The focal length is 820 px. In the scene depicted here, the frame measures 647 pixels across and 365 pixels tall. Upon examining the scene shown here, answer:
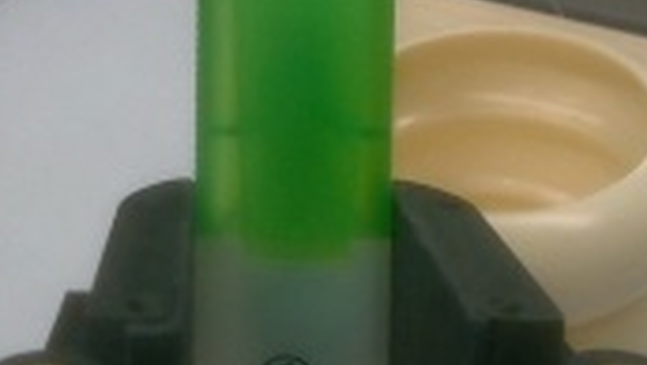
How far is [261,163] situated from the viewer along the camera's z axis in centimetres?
7.8

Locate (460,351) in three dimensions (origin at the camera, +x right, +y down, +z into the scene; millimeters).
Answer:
(12, 15, 75)

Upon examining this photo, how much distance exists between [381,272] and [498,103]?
0.17 m

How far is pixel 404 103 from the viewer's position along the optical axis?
24.5cm

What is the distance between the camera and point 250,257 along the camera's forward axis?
0.08 metres

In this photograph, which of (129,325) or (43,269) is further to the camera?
(43,269)

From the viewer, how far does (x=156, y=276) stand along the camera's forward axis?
0.244 ft

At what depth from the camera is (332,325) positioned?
0.271ft

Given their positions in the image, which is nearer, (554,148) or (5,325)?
(554,148)

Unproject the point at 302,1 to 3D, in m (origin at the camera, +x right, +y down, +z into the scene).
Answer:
(-0.002, -0.017, 0.078)

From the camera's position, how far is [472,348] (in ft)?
0.24

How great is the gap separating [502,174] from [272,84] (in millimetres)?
172

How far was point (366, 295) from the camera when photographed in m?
0.08

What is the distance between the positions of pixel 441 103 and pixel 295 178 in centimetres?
17.3

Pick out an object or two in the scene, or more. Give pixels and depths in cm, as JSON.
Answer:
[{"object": "green-capped highlighter", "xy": [291, 287], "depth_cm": 8.1}]

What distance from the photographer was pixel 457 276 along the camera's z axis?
0.08m

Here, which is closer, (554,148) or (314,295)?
(314,295)

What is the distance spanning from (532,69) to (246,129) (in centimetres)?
17.5
